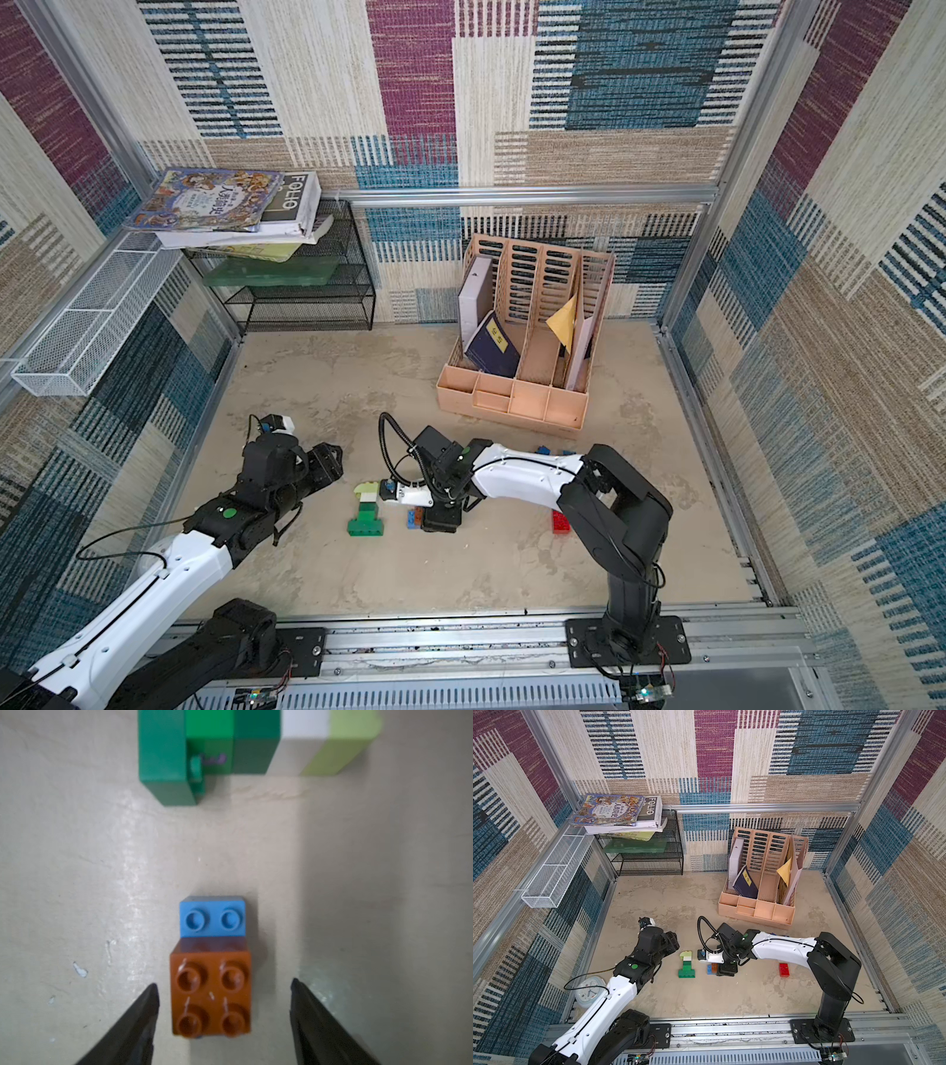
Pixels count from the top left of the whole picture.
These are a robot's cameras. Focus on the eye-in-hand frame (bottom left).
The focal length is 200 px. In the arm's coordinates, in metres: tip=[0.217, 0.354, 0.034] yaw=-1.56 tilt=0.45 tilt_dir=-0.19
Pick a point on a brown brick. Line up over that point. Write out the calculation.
Brown brick: at (211, 992)
Spot straight below the gripper: (226, 999)
Offset right in the picture ≈ -0.008 m
Offset up in the picture ≈ 0.012 m
Picture right, in the arm's axes = (cos(yaw), sin(yaw)) = (cos(-1.56), sin(-1.56)) = (0.011, -1.000)
Picture up, in the arm's axes = (-sin(yaw), cos(yaw)) = (1.000, 0.011)
Move = offset right * picture right + offset up * picture up = -0.008 * (0.011, -1.000) + 0.012 * (1.000, 0.011) = (0.012, 0.008) m
Target = tip + move = (0.217, 0.354) + (0.012, 0.008) = (0.229, 0.362) m
Distance to move = sqrt(0.012^2 + 0.008^2) = 0.014 m
Already lined up (within 0.02 m)? 0.014 < 0.02, so yes
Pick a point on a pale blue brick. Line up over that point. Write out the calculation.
Pale blue brick: at (212, 919)
Spot straight below the gripper: (226, 999)
Offset right in the picture ≈ -0.008 m
Offset up in the picture ≈ 0.035 m
Picture right, in the arm's axes = (cos(yaw), sin(yaw)) = (cos(-1.56), sin(-1.56)) = (0.011, -1.000)
Picture up, in the arm's axes = (-sin(yaw), cos(yaw)) = (1.000, 0.011)
Move = offset right * picture right + offset up * picture up = -0.008 * (0.011, -1.000) + 0.035 * (1.000, 0.011) = (0.035, 0.008) m
Target = tip + move = (0.217, 0.354) + (0.035, 0.008) = (0.252, 0.362) m
Distance to move = sqrt(0.035^2 + 0.008^2) = 0.036 m
Already lined up (within 0.02 m)? 0.036 >= 0.02, so no
